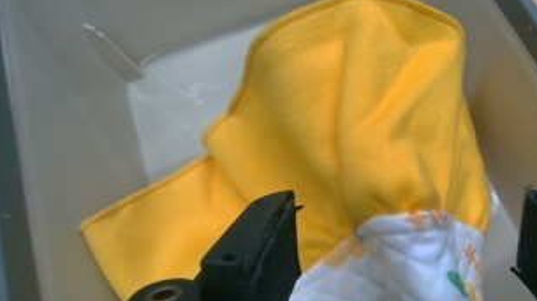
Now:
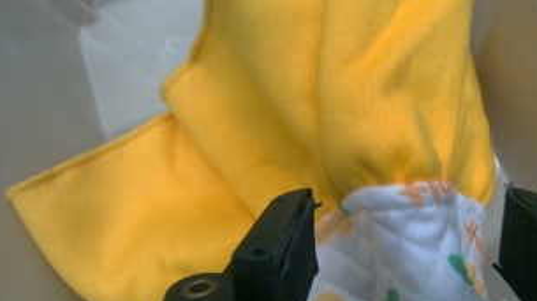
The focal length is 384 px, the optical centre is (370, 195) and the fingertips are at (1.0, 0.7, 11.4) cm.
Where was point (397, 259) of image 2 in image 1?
[404, 275]
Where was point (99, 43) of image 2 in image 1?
[144, 95]
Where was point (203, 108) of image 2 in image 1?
[238, 151]
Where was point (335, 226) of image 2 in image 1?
[351, 250]
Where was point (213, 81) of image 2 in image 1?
[247, 129]
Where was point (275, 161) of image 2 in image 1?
[300, 195]
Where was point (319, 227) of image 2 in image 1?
[337, 251]
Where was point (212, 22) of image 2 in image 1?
[248, 83]
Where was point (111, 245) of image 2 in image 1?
[159, 268]
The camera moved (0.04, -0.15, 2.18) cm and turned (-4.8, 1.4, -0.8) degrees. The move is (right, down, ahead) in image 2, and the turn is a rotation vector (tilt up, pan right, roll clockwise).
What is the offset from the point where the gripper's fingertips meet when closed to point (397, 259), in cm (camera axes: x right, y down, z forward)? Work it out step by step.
Same point in image 1: (404, 275)
Lens distortion: small
Without the rotation = (404, 275) rotated by (4.8, -1.4, 0.8) degrees = (393, 242)
Parallax in y = 242 - 259 = -17 px
Pixels from centre = 242 - 195 = 47 px
Depth = (focal length · move down - pixels from centre · move ahead) / parallax = (384 · (-0.15) - 47 · 2.18) / (-17) = (-57.6 - 102.46) / (-17) = -160.06 / (-17) = 9.4 cm
Right of the camera = (x - centre x) · depth / focal length = (397 - 370) · 9.4 / 384 = 0.7 cm
Down from the camera = (y - centre y) · depth / focal length = (259 - 195) · 9.4 / 384 = 1.6 cm
From the fingertips = (right, down, depth) - fingertips = (0.7, 1.6, 9.4) - (1.0, 0.7, 11.4) = (-0.3, 0.9, -2.0) cm
Between the fingers? yes
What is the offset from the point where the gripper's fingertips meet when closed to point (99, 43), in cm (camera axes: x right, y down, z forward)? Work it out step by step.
Same point in image 1: (144, 95)
Lens distortion: small
Without the rotation = (144, 95) rotated by (4.8, -1.4, 0.8) degrees = (127, 55)
Parallax in x = 127 - 99 = 28 px
Pixels from centre = 127 - 370 = -243 px
Depth = (focal length · move right - pixels from centre · move ahead) / parallax = (384 · 0.04 - (-243) · 2.18) / 28 = (15.36 - (-529.74)) / 28 = 545.1 / 28 = 19.5 cm
Right of the camera ≈ -13.9 cm
Down from the camera ≈ -7.9 cm
From the fingertips = (right, down, depth) - fingertips = (-13.9, -7.9, 19.5) - (1.0, 0.7, 11.4) = (-14.9, -8.6, 8.1) cm
Between the fingers? no
